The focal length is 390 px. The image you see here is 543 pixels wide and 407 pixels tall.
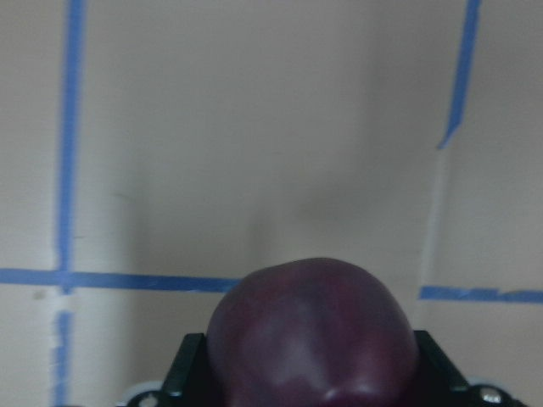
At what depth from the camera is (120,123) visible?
24.4 centimetres

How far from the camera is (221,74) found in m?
0.246

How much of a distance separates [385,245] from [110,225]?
0.599ft

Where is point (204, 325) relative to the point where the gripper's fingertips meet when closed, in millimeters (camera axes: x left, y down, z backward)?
(59, 24, -105)

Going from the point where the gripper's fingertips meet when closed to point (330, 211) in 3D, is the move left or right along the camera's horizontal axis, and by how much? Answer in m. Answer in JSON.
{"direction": "right", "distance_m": 0.026}

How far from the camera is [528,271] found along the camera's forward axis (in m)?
0.284

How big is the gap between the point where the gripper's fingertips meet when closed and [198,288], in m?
0.120

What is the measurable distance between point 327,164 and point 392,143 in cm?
4.6

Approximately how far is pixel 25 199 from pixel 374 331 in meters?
0.224

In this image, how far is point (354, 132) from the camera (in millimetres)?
258

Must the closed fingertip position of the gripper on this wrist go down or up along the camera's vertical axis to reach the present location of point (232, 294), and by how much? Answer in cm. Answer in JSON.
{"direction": "up", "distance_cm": 2.2}

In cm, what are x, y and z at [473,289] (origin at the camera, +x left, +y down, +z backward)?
(-14.3, 6.1, -28.2)

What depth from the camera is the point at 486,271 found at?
0.281m

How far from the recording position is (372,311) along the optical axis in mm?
139

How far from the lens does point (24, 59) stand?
0.767ft

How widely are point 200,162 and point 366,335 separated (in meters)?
0.160

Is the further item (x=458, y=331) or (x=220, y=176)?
(x=458, y=331)

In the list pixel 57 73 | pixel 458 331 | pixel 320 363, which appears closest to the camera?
pixel 320 363

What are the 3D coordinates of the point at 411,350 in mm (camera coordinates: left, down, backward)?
(-48, 51, -137)

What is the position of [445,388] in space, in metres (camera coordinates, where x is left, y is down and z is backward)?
(-0.050, 0.054, -0.115)

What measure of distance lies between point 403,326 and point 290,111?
0.509 ft

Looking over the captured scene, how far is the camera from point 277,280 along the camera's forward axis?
0.146m

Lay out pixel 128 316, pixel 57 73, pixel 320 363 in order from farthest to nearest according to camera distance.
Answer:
1. pixel 128 316
2. pixel 57 73
3. pixel 320 363

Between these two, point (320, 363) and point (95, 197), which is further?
point (95, 197)

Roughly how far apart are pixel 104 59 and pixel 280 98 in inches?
4.30

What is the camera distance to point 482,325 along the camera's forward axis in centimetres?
28.6

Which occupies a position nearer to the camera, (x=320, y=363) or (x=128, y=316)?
(x=320, y=363)
